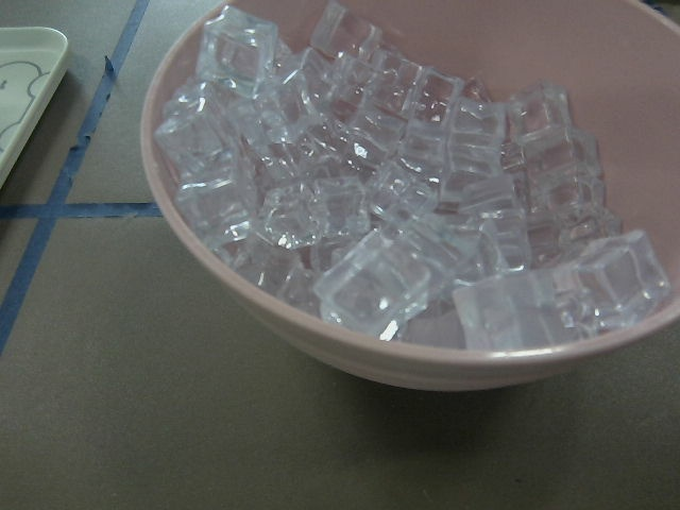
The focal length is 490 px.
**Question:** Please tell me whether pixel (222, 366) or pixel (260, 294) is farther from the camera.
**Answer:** Pixel (222, 366).

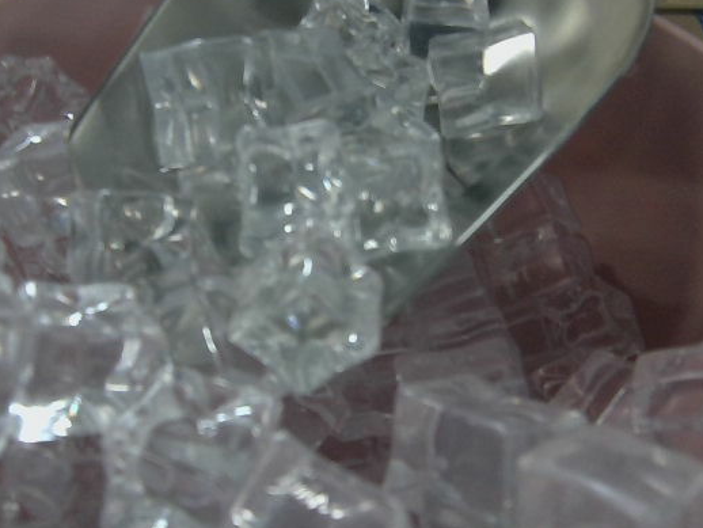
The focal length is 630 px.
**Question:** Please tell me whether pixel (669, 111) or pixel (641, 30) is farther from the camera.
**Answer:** Pixel (669, 111).

